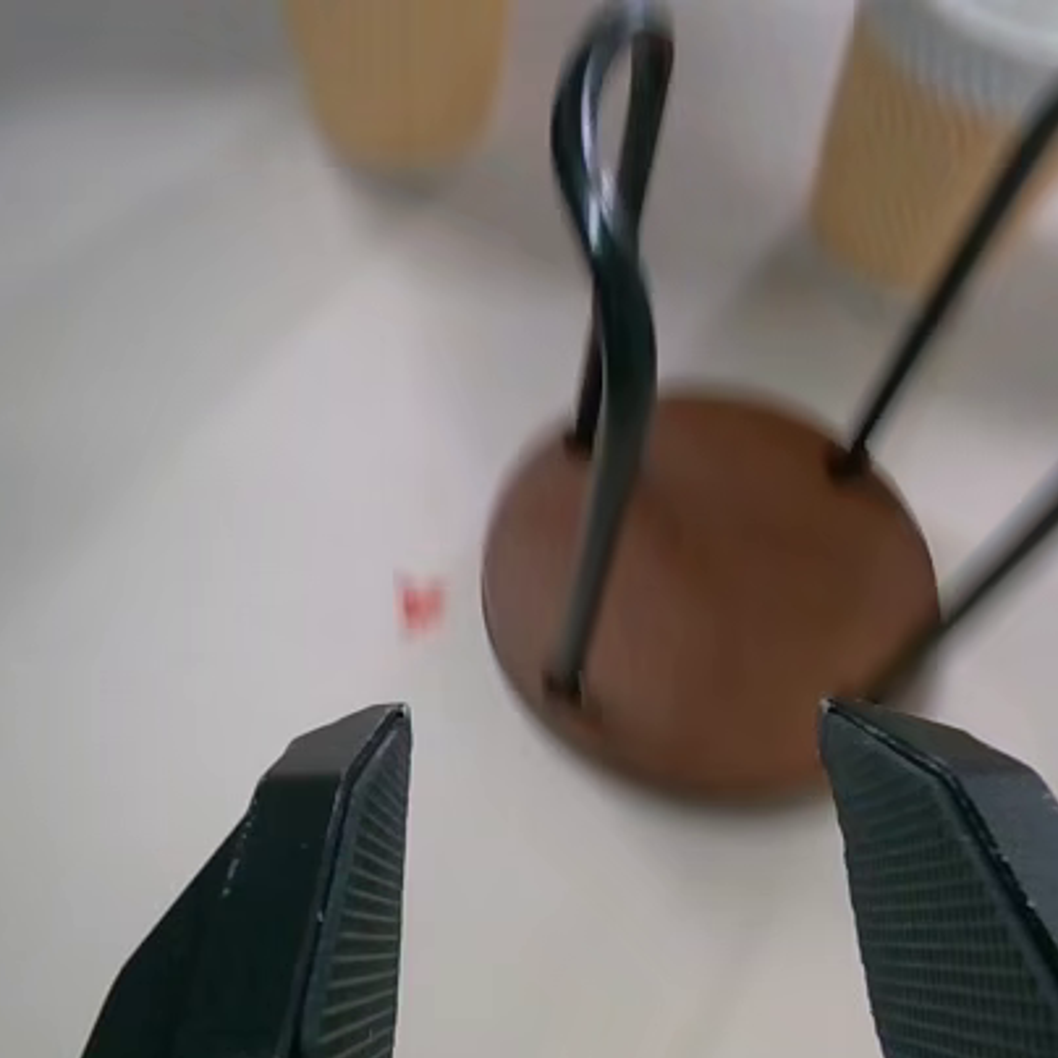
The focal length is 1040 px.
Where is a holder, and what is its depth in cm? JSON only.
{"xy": [708, 569], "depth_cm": 24.0}
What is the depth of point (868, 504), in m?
0.252
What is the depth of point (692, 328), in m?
0.279
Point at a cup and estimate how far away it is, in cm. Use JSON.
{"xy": [399, 72], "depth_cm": 25.5}
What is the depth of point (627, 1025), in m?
0.204
